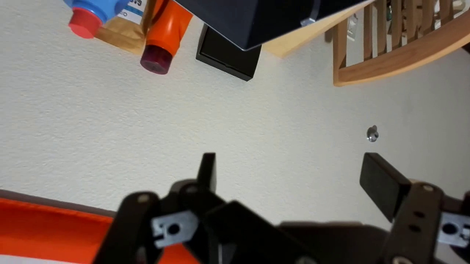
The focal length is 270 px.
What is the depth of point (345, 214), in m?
1.10
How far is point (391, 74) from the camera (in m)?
0.77
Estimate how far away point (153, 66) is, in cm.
67.1
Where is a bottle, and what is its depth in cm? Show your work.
Location: (172, 17)
Opposite edges: (149, 30), (179, 43)
Size in pixels = sqrt((179 - 149)^2 + (43 - 30)^2) = 33 px
True size ≈ 7.6 cm
Depth = focal length * true size / size in pixels = 270 * 7.6 / 33 = 62.2 cm
